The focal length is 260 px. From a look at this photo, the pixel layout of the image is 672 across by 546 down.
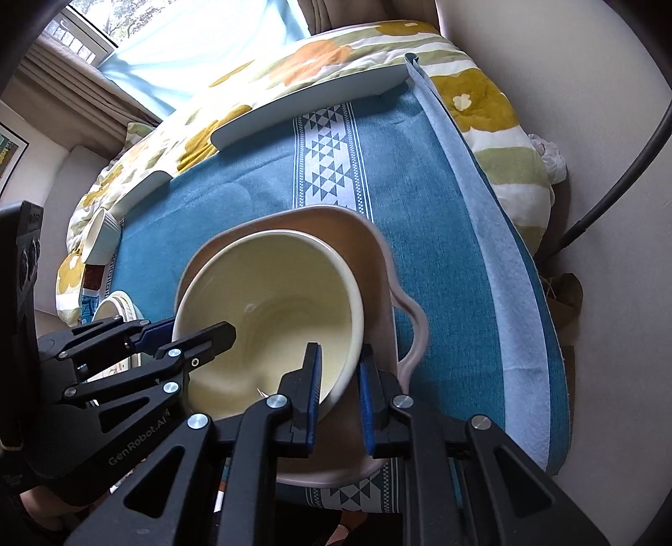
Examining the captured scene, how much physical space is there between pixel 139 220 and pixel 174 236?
0.147 meters

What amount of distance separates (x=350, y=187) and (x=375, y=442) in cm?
19.4

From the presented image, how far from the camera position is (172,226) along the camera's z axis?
288 millimetres

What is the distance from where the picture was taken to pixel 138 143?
3.167 feet

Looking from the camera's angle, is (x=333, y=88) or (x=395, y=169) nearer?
(x=395, y=169)

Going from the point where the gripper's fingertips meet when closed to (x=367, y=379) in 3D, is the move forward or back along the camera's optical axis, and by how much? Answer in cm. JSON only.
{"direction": "back", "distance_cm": 4.3}

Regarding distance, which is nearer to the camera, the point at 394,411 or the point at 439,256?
the point at 394,411

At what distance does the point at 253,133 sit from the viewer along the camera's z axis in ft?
0.900

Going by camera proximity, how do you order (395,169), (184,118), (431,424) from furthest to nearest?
(184,118) → (395,169) → (431,424)

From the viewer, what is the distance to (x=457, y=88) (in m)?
0.399

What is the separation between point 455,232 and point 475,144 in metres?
0.325

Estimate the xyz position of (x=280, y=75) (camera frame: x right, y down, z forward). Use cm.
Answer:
(-18.5, -69.8, 63.3)

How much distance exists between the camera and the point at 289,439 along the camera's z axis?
0.207ft

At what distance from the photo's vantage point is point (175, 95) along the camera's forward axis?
3.333 feet

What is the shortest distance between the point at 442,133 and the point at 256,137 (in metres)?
0.218

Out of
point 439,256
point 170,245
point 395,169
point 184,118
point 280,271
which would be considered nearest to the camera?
point 280,271

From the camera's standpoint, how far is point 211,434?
61 millimetres

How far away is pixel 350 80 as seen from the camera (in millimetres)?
215

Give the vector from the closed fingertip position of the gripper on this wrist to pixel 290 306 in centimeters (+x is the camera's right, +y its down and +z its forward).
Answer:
(-2.9, -2.4, 2.5)

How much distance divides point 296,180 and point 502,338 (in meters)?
0.219

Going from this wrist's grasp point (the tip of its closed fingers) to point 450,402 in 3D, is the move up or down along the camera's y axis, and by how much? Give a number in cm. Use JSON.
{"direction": "down", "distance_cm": 3.7}

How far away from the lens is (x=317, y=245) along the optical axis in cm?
11.8

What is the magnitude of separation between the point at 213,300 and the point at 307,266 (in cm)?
6.3

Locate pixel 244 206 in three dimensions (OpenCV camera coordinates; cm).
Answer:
(-9.4, -8.2, 24.6)

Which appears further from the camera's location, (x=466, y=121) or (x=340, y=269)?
(x=466, y=121)

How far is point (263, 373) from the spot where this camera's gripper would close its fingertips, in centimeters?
5.5

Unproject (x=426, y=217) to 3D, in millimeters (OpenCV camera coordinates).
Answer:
(66, -51, 180)
